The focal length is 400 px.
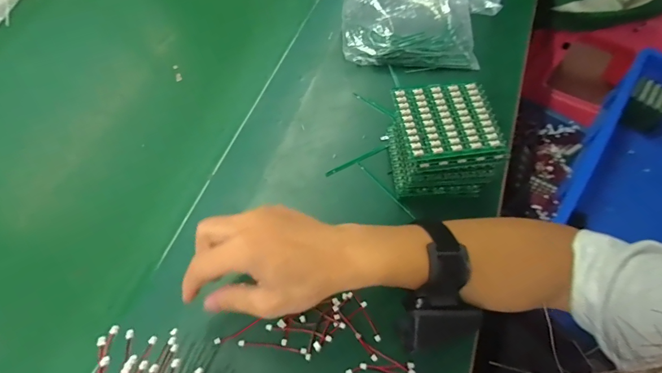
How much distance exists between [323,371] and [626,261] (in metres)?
0.263

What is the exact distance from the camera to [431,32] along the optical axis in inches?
21.12

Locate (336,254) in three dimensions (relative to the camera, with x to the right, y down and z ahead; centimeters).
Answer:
(0.4, 4.9, 29.1)

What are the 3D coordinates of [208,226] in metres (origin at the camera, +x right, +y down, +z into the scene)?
(-0.092, 0.030, 0.306)

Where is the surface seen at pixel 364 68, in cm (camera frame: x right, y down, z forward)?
(4.2, -15.0, 49.8)

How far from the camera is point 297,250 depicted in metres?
0.283

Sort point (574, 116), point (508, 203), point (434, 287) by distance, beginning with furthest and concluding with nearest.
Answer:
point (574, 116)
point (508, 203)
point (434, 287)

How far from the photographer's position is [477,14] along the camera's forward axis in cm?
54.8

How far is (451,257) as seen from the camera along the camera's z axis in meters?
0.308

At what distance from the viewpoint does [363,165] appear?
0.432 metres

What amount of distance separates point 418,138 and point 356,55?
0.643ft

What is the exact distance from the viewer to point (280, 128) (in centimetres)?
46.2

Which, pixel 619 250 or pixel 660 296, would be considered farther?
pixel 619 250

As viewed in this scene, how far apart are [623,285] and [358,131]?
285mm

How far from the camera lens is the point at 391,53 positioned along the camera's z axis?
493 millimetres

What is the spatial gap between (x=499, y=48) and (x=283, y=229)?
445 millimetres

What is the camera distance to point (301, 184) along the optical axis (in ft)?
1.389

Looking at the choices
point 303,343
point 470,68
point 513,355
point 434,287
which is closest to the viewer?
point 434,287

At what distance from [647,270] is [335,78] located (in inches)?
14.28

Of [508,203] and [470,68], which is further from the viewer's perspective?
[508,203]

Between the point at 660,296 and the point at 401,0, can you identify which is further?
the point at 401,0

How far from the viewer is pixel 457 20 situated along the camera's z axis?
52.3 centimetres
